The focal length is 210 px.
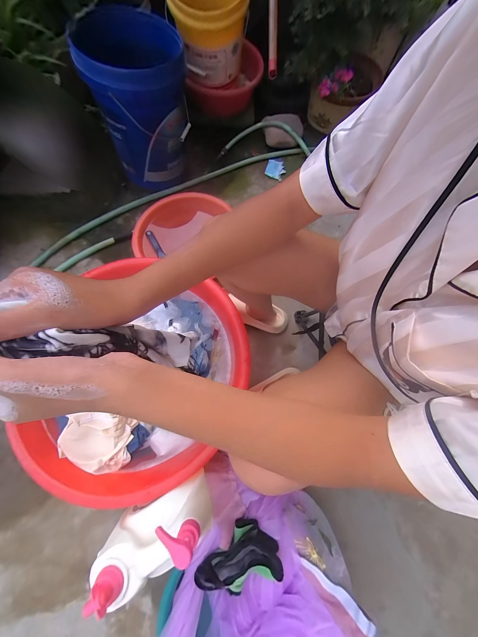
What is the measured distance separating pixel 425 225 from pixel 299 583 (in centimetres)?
70.0

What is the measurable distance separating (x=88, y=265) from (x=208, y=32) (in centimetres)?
83.9

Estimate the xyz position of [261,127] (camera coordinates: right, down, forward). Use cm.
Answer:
(9.9, -85.7, 95.8)

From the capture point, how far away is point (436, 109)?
0.532ft

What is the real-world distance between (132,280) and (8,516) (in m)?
0.895

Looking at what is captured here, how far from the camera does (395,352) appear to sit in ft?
0.753

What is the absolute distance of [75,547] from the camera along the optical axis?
55.9cm

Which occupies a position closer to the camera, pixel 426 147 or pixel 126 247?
pixel 426 147

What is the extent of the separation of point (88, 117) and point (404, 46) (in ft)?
4.445

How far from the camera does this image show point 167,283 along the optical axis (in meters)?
0.214

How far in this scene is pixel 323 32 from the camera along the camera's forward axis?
68.5 cm

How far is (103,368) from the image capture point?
153 millimetres

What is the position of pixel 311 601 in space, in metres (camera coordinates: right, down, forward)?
(0.146, 0.567, 0.427)

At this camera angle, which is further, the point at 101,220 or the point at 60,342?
the point at 101,220

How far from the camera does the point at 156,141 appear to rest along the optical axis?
0.709 metres

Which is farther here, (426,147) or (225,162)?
(225,162)

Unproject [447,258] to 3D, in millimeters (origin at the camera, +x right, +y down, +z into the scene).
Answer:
(181, -52, 185)

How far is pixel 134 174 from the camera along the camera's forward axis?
86.4cm

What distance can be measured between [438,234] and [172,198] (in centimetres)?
78.3

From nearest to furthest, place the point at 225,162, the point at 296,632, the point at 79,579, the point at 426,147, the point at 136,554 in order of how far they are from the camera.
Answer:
the point at 426,147 → the point at 136,554 → the point at 296,632 → the point at 79,579 → the point at 225,162

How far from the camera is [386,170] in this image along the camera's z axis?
7.82 inches

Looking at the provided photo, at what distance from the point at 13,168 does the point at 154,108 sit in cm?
67.8

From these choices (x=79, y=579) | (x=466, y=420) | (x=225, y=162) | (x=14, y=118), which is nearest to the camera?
(x=466, y=420)
